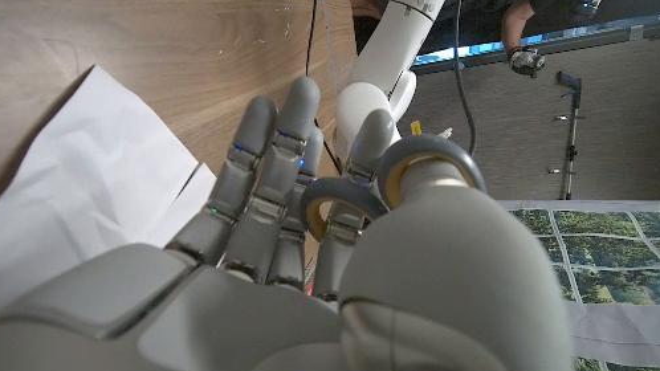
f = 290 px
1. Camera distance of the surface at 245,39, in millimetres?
381 mm
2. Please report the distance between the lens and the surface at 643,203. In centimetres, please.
90.9 cm
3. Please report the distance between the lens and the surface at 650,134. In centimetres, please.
159.2 cm
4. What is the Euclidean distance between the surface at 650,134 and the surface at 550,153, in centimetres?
43.3 cm
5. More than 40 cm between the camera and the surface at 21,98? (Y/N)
N
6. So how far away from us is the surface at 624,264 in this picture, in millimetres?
729 mm
